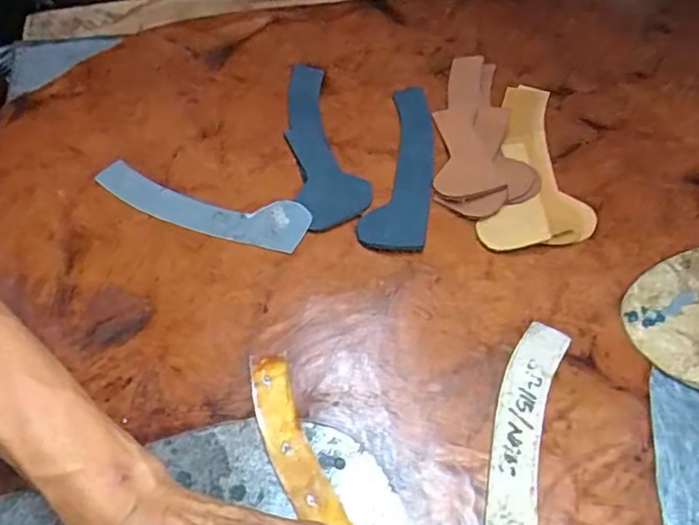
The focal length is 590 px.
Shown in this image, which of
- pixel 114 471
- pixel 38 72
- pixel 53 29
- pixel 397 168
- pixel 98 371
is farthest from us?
pixel 53 29

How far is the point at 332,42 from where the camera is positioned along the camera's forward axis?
2.170 feet

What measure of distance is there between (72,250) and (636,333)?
0.456 meters

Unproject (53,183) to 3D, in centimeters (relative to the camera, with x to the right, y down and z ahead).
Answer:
(-26.7, -7.1, 52.7)

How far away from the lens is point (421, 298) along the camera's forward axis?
45.9 cm

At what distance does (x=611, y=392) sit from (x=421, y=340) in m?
0.139

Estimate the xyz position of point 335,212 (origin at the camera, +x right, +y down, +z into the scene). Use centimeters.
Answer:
(-1.2, -4.4, 51.1)

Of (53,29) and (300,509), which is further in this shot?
(53,29)

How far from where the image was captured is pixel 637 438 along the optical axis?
0.398m

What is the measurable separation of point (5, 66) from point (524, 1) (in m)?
1.161

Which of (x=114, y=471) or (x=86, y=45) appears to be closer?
(x=114, y=471)

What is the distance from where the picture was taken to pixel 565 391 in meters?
0.417

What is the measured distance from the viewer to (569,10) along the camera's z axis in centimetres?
70.5

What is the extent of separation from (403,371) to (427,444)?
0.182ft

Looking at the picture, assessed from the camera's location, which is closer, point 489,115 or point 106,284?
point 106,284

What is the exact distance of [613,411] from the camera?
0.408m

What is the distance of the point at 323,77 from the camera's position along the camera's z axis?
2.038 feet

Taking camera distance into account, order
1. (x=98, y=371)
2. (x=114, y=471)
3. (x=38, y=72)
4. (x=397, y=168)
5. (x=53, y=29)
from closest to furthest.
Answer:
(x=114, y=471) → (x=98, y=371) → (x=397, y=168) → (x=38, y=72) → (x=53, y=29)

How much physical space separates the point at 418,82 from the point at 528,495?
16.39 inches

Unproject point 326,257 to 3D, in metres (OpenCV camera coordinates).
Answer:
(-0.019, -0.004, 0.484)

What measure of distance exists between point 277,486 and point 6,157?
395mm

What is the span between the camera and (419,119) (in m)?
0.583

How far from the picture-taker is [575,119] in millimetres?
590
